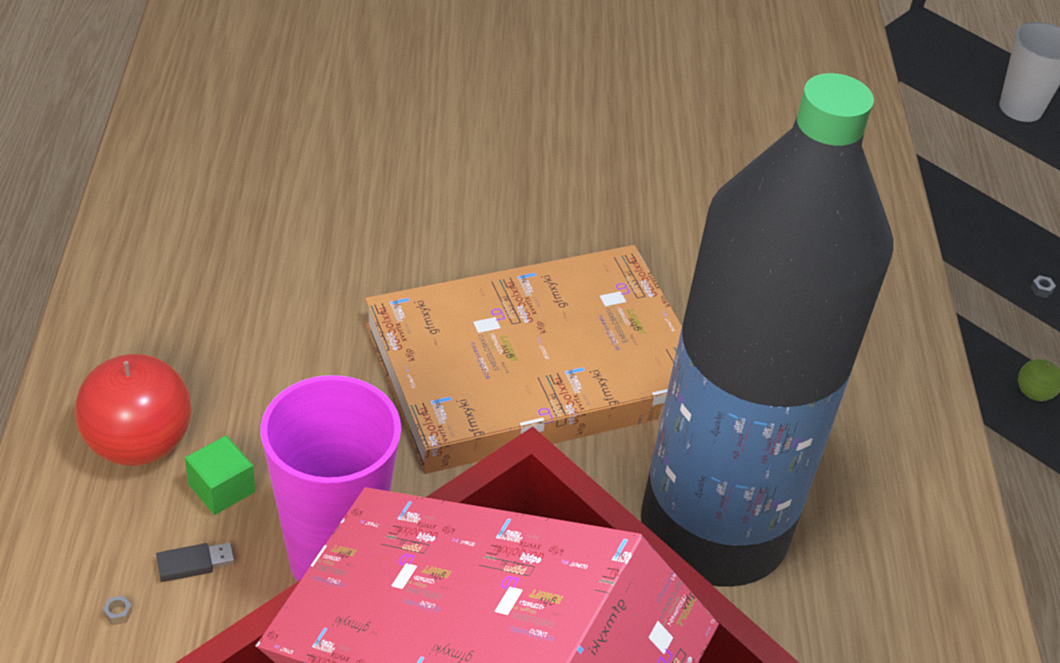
[INFO] the nut at (114, 604) depth (from camera): 80.1 centimetres
[INFO] farther from viewpoint the USB stick at (193, 560) vs the bottle at (769, 340): the USB stick
[INFO] measured depth of the surface at (380, 355): 94.1 centimetres
